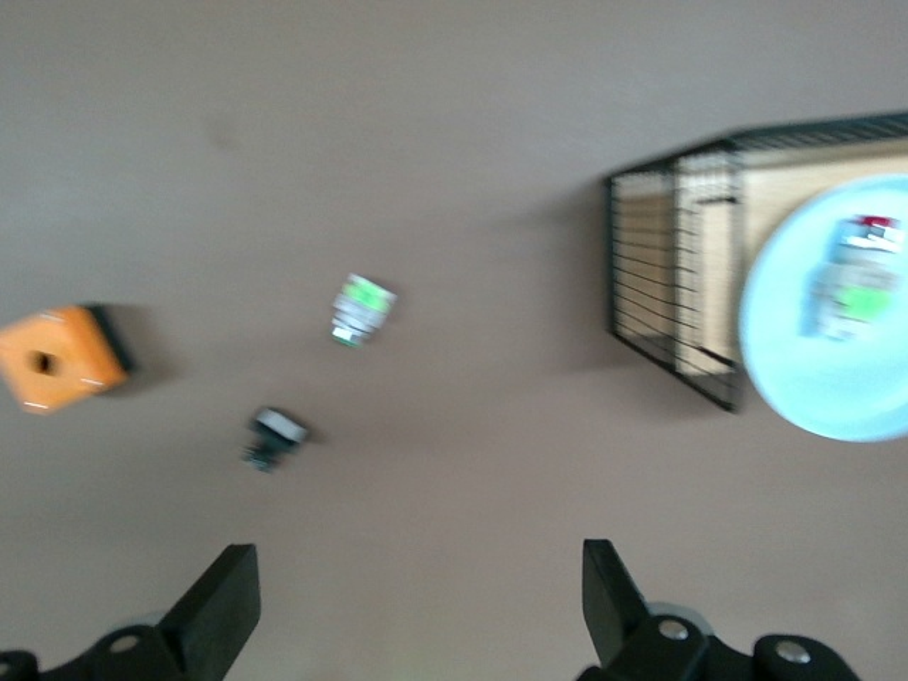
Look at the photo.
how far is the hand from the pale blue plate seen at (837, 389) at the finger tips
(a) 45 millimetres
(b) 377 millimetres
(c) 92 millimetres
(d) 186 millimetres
b
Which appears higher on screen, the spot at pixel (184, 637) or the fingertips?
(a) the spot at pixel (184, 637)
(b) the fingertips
b
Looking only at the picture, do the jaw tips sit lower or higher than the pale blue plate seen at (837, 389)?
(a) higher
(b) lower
b
